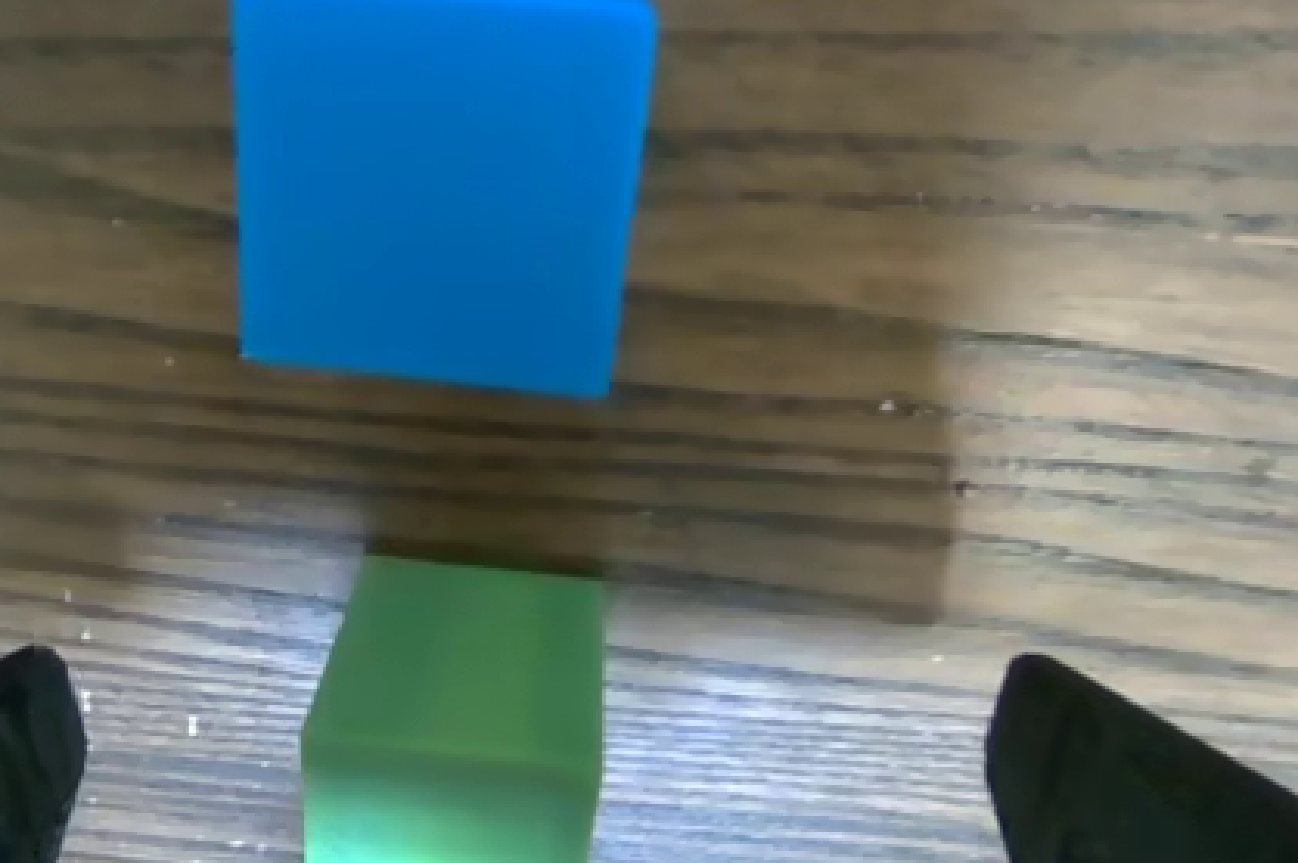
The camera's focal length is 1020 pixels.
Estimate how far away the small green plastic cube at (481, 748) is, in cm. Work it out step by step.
Real span ~ 2.6 cm
Edges: (302, 748), (603, 748)
Apparent span = 603 - 302 = 301 px
Distance = focal length * real span / apparent span = 1020 * 2.6 / 301 = 8.8 cm
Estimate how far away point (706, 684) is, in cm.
11.4
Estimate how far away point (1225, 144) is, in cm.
8.7
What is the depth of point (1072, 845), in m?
0.08
